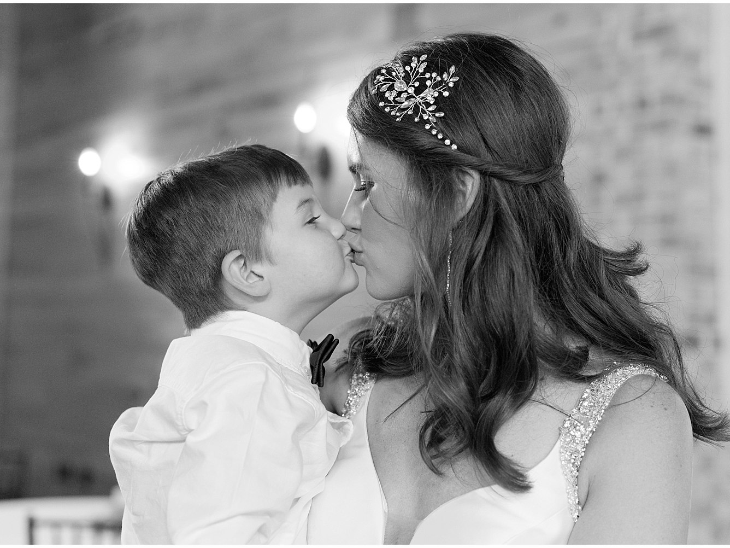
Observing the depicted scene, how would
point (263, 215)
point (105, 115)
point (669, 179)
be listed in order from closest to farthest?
point (263, 215), point (669, 179), point (105, 115)

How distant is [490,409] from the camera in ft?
4.48

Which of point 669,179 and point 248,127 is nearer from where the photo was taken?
point 669,179

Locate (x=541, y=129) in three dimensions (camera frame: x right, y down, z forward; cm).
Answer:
(32, -26, 143)

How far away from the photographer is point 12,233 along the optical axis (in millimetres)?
6211

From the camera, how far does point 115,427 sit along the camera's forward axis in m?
1.38

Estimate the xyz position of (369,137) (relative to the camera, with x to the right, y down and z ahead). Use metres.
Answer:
(0.01, -0.26, 1.51)

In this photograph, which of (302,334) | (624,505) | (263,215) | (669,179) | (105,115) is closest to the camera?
(624,505)

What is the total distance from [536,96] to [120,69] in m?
4.50

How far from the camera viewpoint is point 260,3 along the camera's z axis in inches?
175

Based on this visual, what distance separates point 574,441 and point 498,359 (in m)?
0.20

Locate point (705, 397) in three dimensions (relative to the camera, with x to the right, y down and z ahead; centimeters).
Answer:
(105, 38, 243)

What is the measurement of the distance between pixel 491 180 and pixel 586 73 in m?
1.98

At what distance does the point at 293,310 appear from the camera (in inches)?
58.9

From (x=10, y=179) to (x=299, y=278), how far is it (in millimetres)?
5521

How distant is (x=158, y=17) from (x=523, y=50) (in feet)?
13.7

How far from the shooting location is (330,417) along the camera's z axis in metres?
1.49

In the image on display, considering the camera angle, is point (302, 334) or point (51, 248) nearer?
point (302, 334)

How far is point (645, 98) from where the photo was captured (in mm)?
3004

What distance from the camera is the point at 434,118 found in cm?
144

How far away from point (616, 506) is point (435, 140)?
69 cm

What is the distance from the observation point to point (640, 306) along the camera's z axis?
1563mm

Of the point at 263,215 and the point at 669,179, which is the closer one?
the point at 263,215
